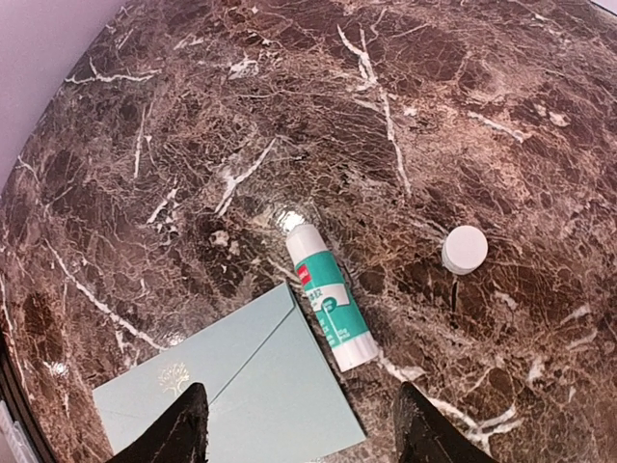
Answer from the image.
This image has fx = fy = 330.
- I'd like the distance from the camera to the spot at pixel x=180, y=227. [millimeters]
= 248
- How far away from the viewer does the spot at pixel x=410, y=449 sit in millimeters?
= 78
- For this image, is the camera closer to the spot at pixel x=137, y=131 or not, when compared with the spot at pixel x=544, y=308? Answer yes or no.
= no
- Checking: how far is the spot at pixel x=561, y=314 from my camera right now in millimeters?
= 146
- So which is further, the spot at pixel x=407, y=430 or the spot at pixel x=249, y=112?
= spot at pixel x=249, y=112
